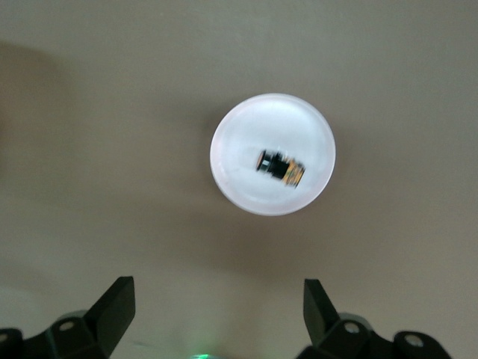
**Give the fingertip-relative position of the white plate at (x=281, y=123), gripper frame.**
right 7.3 centimeters, up 11.3 centimeters, forward 27.8 centimeters

